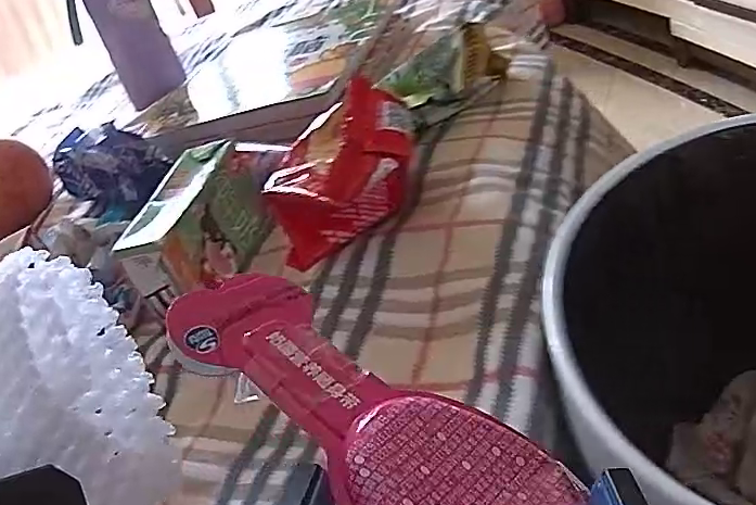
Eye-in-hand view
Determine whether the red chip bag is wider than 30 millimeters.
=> Yes
